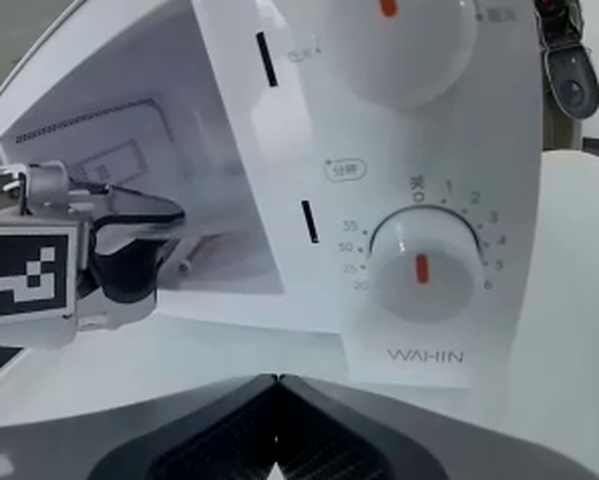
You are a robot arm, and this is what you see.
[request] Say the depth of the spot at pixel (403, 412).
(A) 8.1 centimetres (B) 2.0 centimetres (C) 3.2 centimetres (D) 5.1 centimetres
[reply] A
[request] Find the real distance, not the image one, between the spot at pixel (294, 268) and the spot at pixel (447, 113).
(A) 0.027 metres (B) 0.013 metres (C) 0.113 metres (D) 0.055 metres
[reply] C
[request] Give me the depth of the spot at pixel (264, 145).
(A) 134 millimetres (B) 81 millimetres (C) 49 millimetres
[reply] A
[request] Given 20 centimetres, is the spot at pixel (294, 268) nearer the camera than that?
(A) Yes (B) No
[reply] A
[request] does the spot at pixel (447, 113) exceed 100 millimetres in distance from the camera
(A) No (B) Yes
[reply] A
